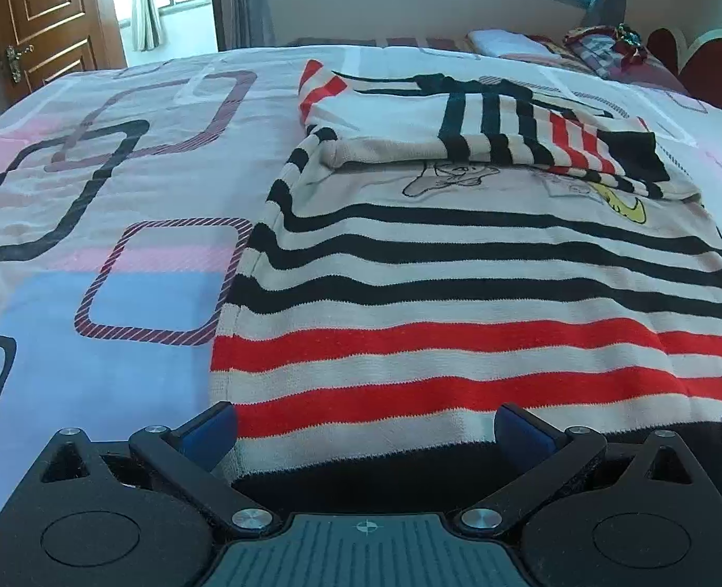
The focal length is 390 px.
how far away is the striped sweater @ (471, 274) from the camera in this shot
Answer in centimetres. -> It's about 22.2 cm away.
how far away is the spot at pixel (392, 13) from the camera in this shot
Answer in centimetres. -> It's about 162.7 cm away.
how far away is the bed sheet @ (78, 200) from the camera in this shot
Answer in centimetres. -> It's about 29.4 cm away.
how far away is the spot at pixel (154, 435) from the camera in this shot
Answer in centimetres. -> It's about 8.7 cm away.
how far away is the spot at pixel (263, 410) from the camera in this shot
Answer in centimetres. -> It's about 16.6 cm away.
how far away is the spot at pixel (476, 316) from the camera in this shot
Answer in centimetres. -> It's about 20.0 cm away.
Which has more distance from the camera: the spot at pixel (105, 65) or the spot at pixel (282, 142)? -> The spot at pixel (105, 65) sits farther back.
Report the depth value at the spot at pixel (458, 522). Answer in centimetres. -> Looks like 5.8 cm.
